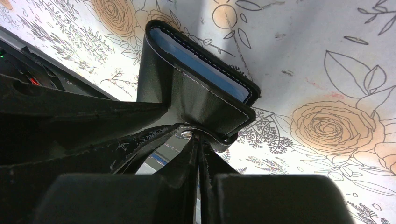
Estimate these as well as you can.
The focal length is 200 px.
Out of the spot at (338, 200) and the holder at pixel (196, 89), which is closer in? The spot at (338, 200).
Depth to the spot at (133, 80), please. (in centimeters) Approx. 17.8 cm.
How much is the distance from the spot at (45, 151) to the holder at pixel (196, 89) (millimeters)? Approx. 79 mm.
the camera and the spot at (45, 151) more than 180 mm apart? Nope.
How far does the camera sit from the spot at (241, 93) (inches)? Approx. 4.5 in.
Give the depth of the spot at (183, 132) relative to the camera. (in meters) Approx. 0.148 m.
